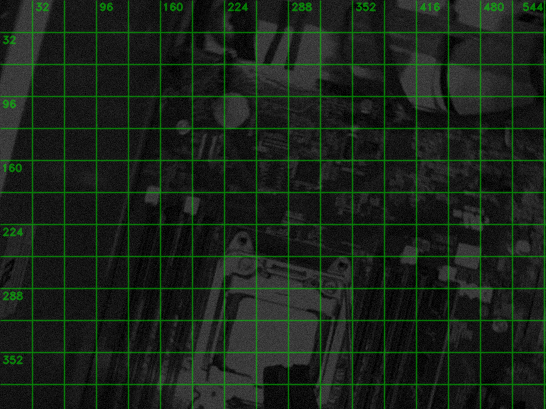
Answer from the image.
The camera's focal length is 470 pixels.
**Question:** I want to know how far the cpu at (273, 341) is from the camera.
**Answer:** about 0.248 meters

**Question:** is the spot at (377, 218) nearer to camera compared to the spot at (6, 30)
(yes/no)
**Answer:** no

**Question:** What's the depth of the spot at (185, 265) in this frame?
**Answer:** about 0.253 meters

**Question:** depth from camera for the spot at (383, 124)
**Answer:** about 0.261 meters

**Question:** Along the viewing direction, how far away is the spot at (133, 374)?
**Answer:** about 0.251 meters

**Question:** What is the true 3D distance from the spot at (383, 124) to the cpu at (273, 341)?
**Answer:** about 0.133 meters

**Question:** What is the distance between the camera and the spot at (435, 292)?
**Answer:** about 0.248 meters

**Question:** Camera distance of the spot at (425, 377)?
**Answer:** about 0.236 meters

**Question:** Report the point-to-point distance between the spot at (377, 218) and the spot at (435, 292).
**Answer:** about 0.049 meters

